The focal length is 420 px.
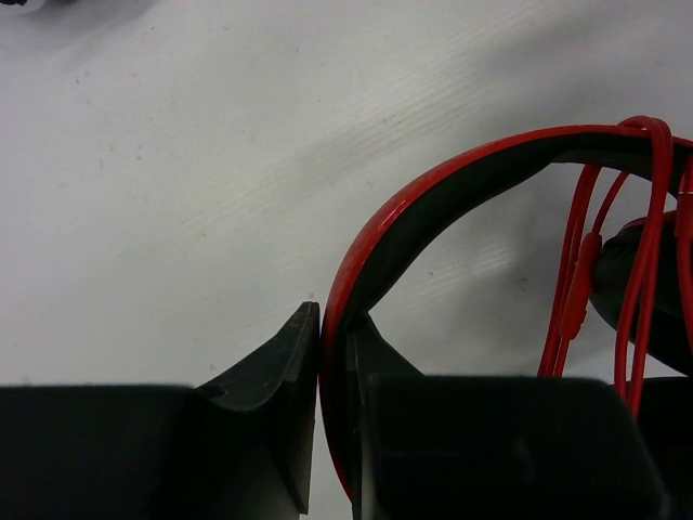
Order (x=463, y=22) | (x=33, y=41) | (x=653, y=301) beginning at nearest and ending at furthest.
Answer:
(x=653, y=301) → (x=463, y=22) → (x=33, y=41)

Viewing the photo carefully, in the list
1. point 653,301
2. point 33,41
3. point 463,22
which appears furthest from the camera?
point 33,41

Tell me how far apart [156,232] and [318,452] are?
185mm

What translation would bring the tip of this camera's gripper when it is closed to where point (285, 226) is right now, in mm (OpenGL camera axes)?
(-34, 40, -114)

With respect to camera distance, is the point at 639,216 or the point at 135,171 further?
the point at 135,171

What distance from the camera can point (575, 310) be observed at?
6.41 inches

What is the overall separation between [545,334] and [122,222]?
10.96 inches

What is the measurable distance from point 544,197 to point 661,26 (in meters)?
0.10

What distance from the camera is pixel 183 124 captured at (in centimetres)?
25.7

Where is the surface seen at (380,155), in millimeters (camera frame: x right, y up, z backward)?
(18, 65, -250)

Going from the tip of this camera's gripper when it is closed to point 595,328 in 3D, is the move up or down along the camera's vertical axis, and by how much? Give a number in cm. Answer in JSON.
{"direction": "down", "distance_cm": 2.3}

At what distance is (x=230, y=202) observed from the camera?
0.866ft

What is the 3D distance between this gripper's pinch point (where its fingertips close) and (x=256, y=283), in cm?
13.5

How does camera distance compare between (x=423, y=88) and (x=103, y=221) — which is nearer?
(x=423, y=88)

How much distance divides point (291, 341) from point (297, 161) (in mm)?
171

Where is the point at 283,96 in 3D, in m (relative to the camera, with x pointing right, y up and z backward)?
(-0.039, 0.099, -0.248)

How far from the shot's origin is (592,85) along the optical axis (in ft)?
0.76

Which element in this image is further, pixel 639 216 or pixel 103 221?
pixel 103 221

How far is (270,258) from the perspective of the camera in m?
0.27

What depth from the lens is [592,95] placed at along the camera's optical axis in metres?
0.23

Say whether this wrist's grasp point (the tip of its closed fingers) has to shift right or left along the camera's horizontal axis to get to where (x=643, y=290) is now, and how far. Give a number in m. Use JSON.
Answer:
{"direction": "right", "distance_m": 0.102}

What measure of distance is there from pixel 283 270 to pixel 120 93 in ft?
0.48

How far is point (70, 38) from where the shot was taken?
0.830ft

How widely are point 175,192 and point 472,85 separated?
19.0 centimetres

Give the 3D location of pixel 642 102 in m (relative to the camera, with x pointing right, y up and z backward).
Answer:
(0.162, 0.090, -0.231)

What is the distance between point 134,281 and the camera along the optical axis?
0.28 m

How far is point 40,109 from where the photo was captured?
263 millimetres
